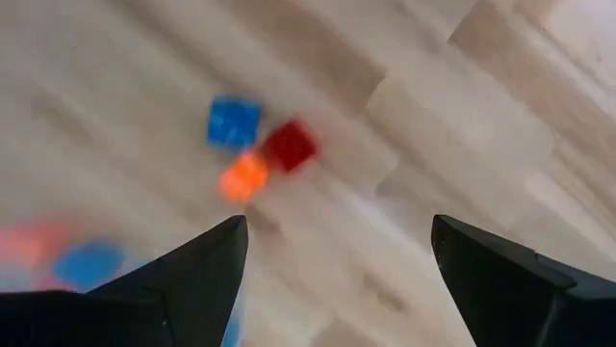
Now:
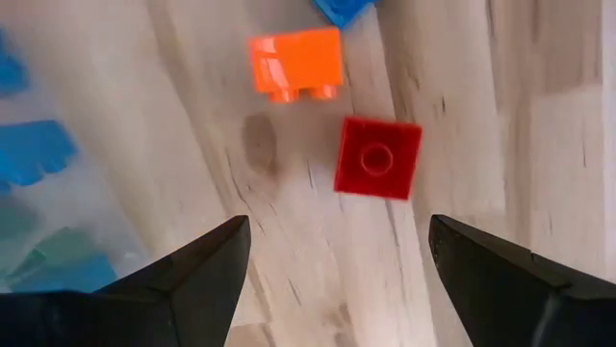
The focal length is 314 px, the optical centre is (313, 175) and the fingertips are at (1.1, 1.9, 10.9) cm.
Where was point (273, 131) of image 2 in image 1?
[259, 212]
